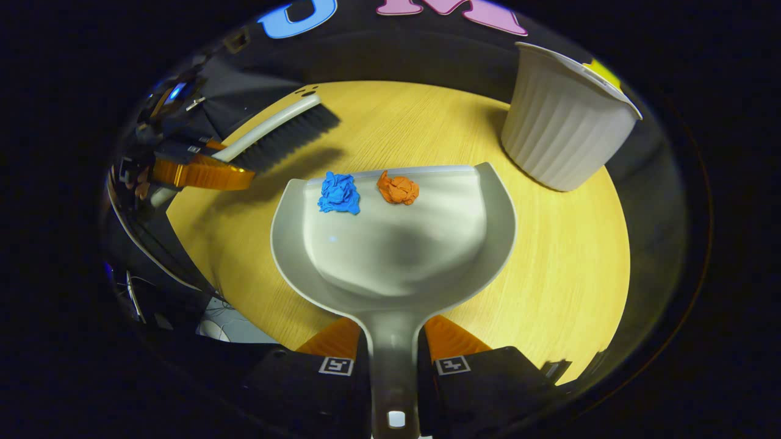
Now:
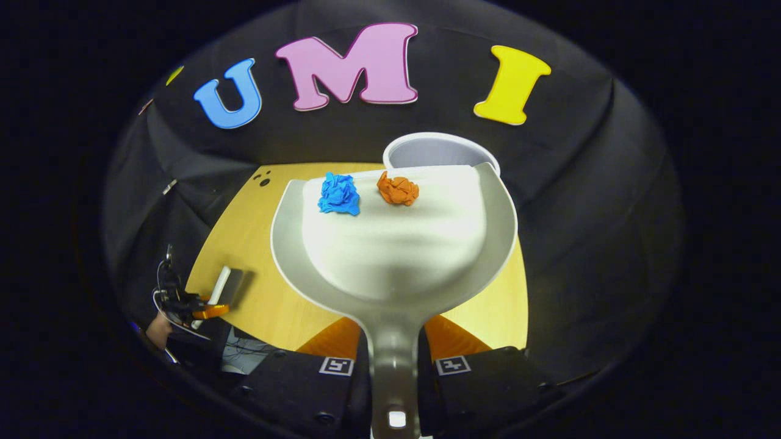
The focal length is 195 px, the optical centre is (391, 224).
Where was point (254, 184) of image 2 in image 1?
[295, 96]
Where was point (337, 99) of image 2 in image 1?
[434, 10]
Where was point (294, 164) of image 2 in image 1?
[350, 83]
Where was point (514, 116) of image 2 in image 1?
out of view
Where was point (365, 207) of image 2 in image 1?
moved
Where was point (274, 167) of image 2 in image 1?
[324, 84]
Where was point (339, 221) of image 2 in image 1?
moved
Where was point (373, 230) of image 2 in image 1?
moved
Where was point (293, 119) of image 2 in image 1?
[368, 24]
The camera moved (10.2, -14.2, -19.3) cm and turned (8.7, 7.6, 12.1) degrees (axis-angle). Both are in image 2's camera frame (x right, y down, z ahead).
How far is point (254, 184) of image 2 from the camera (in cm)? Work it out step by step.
In image 1: (295, 96)
Lens distortion: too large to triangulate
Depth by eye ≈ 69.2 cm
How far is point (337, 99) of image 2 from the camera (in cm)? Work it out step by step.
In image 1: (434, 10)
Lens distortion: too large to triangulate
Depth by eye ≈ 41.5 cm
